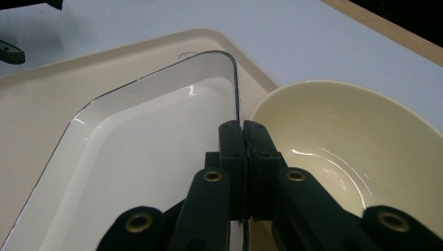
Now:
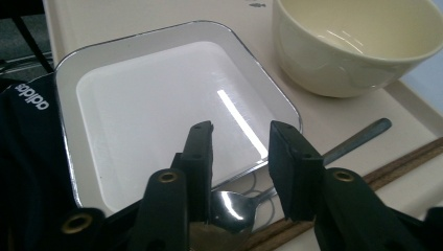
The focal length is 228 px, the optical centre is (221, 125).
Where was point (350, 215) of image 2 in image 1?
on the gripper
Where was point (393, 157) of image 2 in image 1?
out of view
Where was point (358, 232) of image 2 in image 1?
on the gripper
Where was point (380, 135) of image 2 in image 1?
out of view
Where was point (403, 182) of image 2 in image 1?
out of view
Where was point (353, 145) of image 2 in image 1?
out of view
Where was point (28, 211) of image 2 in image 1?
out of view
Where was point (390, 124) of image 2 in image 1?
out of view
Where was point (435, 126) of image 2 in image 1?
out of view
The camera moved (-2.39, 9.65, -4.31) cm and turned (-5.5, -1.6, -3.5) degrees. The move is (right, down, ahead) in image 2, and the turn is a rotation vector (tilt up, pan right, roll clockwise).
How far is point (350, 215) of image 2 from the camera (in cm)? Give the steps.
Match in image 1: it moves with the camera, so can't triangulate
Depth ~ 5.4 cm
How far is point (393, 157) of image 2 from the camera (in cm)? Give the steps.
Match in image 1: out of view, so can't triangulate
Depth ~ 17.2 cm
